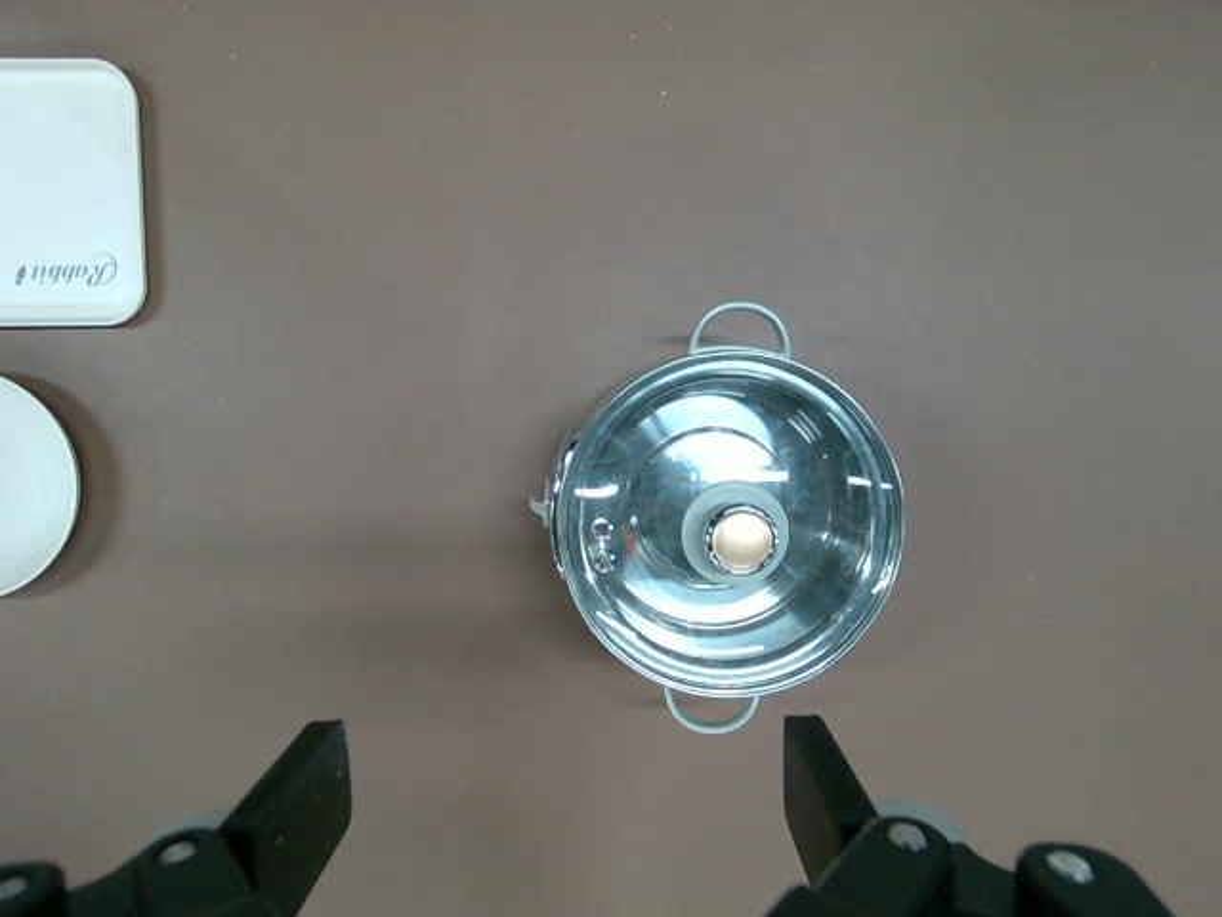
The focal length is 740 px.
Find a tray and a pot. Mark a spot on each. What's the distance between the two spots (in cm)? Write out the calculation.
Tray: pixel (67, 190), depth ≈ 62.2 cm
Pot: pixel (736, 545), depth ≈ 46.0 cm
Gap in the image plane ≈ 61.0 cm
Depth gap = 62.2 − 46.0 = 16.2 cm
Straight-line distance = √(gap in the image plane² + depth gap²) = √(61.0² + 16.2²) = 63.1 cm
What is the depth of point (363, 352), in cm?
63.5
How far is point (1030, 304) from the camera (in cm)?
63.0
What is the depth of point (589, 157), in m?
0.624
